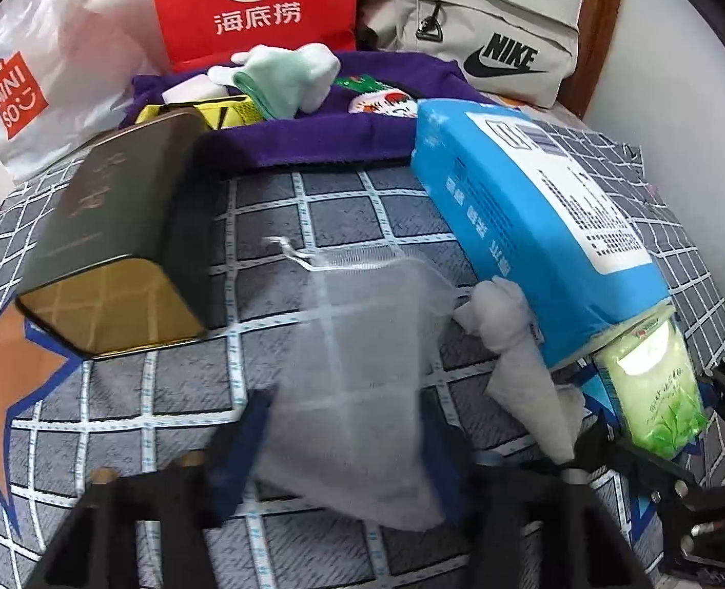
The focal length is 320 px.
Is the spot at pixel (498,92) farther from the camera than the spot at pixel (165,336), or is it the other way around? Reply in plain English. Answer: It's the spot at pixel (498,92).
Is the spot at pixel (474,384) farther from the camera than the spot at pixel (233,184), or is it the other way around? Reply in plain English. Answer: It's the spot at pixel (233,184).
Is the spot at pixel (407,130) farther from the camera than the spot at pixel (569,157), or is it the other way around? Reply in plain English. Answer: It's the spot at pixel (407,130).
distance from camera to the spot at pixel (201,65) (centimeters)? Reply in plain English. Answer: I'd estimate 26.3 centimetres.
